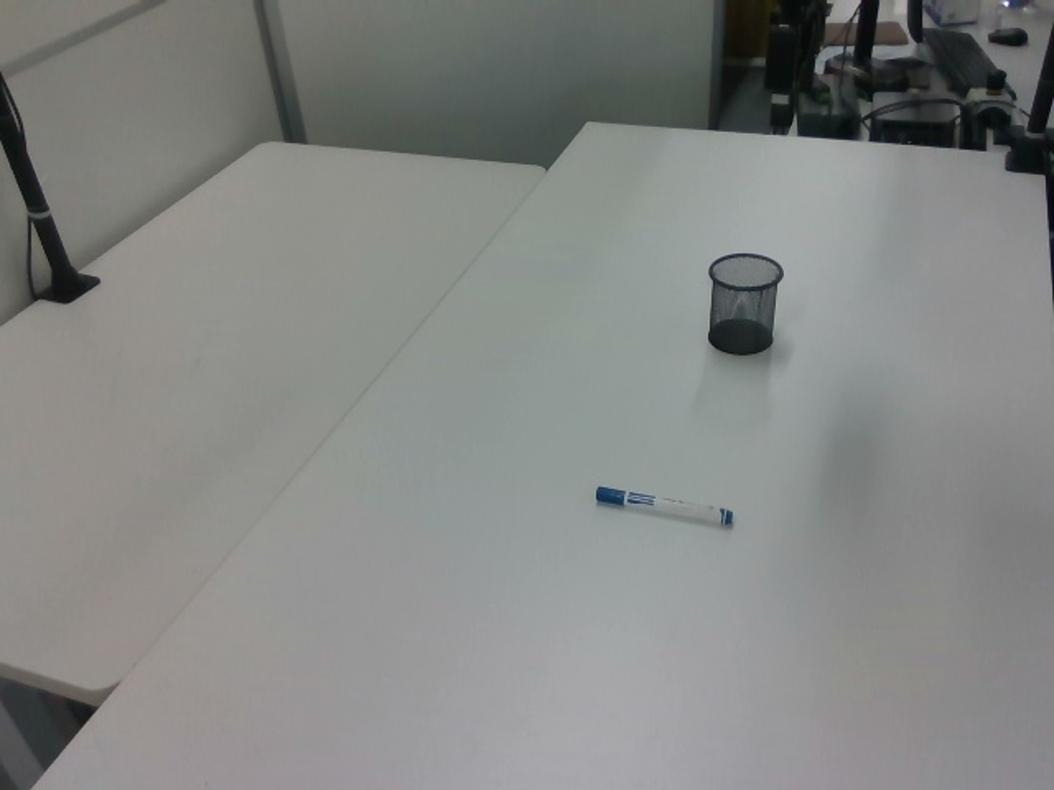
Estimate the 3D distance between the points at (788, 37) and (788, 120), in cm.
9.1
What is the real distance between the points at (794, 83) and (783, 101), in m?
0.020
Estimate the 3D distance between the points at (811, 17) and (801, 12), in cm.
4.2
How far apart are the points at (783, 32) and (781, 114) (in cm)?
8.4
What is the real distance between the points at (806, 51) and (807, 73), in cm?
9.3
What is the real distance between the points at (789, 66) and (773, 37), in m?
0.031
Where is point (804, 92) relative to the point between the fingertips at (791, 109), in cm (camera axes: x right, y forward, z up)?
2.1, 2.9, 2.6
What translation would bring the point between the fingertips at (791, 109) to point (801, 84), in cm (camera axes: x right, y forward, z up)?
1.7, 2.5, 3.3
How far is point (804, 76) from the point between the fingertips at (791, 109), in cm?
4.8
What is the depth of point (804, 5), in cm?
93.6
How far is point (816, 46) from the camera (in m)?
1.022
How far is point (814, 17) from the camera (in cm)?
98.2
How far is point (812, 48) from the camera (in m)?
1.027
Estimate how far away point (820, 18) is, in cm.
98.2
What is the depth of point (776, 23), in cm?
97.5
